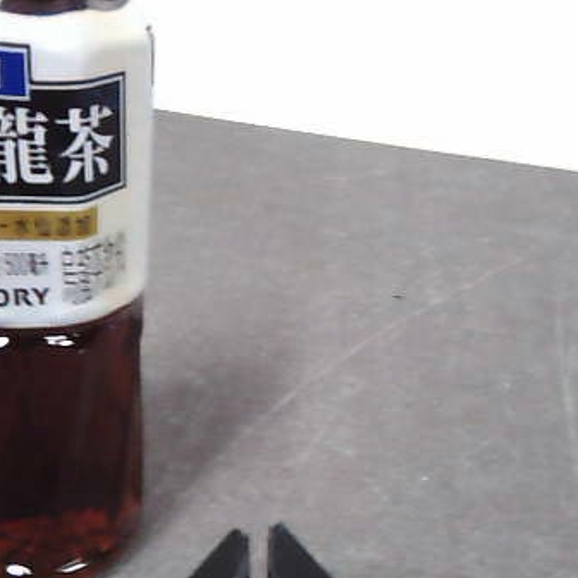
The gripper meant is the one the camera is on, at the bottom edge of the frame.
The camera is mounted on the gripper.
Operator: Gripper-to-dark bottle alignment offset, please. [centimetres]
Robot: left: 5.6 / up: 2.2
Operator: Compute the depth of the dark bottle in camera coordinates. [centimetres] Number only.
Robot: 18.9
